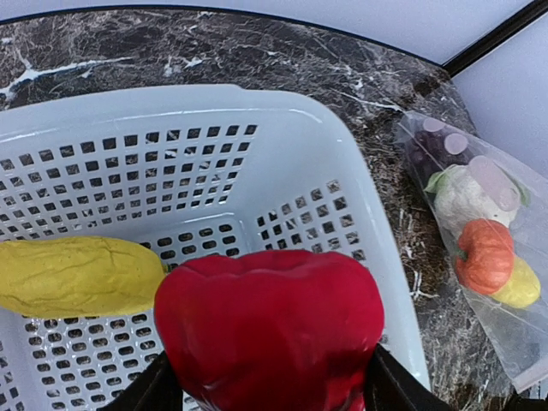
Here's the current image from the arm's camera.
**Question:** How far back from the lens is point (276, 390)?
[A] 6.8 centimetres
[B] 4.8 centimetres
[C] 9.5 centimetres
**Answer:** A

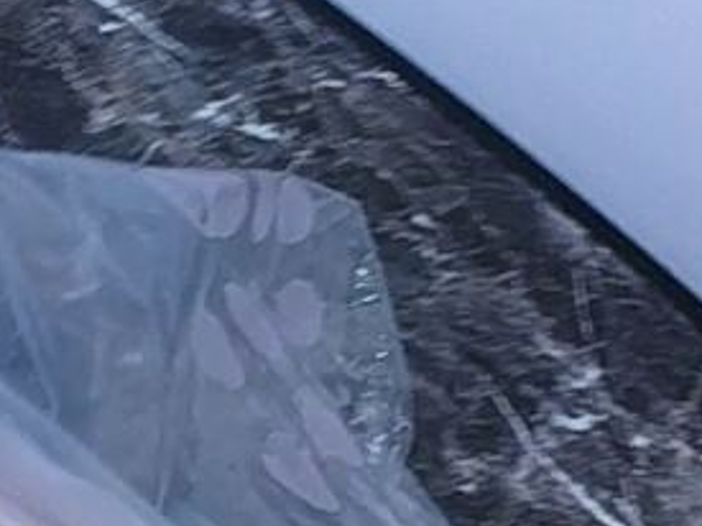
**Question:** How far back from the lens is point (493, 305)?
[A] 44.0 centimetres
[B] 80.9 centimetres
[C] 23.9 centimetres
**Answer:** A

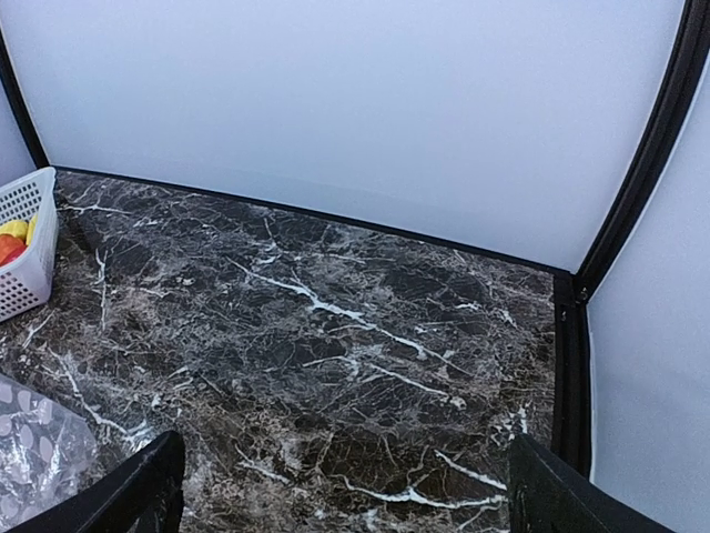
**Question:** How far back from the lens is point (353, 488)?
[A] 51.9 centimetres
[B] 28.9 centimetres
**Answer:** B

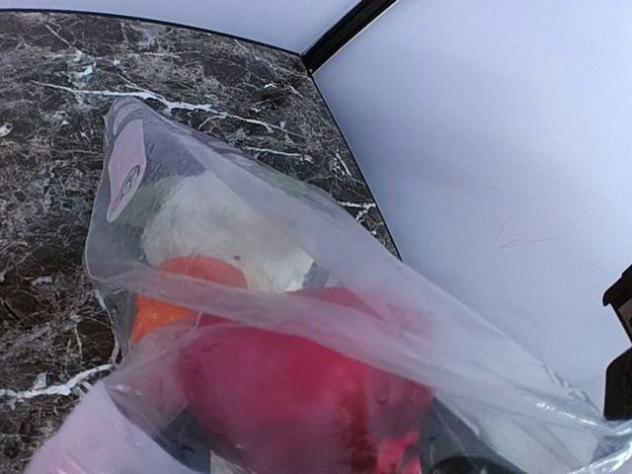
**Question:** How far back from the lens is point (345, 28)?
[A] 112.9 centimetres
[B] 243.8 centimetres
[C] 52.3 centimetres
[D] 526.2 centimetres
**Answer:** C

